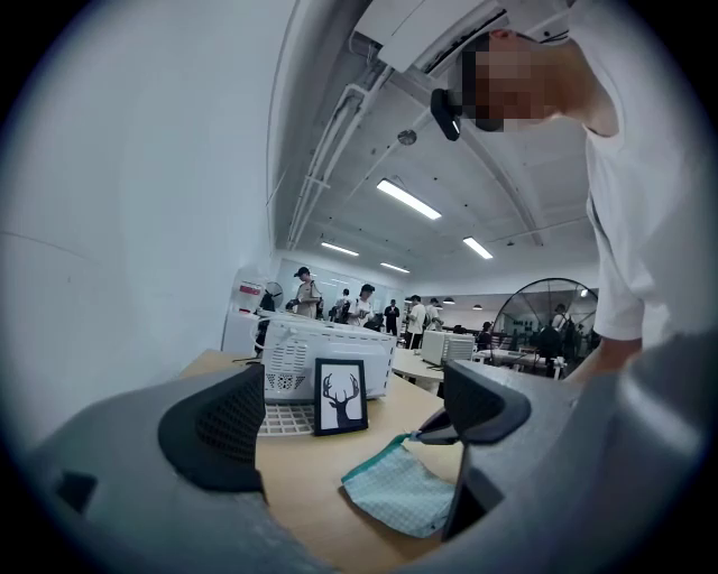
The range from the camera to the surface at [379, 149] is 7.9 ft.
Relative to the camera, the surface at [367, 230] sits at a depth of 17.8 ft.
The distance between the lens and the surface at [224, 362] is 1.9 ft.
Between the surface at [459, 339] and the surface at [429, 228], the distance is 13.1 ft.
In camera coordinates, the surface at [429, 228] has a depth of 14.8 ft.
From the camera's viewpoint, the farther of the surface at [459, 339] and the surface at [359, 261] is the surface at [359, 261].
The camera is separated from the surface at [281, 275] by 16.5 ft.
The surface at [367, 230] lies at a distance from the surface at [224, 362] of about 17.5 ft.
